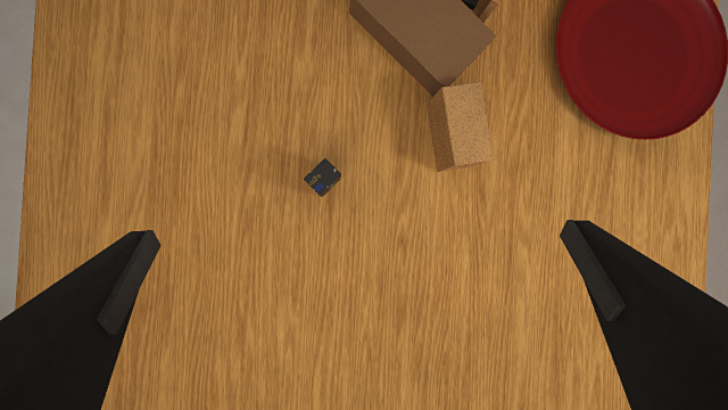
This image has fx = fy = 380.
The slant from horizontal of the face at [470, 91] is 0°.
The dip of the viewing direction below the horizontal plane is 86°.
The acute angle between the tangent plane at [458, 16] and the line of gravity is 90°.
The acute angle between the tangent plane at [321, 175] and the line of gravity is 90°.
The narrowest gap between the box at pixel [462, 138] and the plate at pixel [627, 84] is 10.4cm.
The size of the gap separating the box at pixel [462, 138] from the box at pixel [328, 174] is 10.1cm.
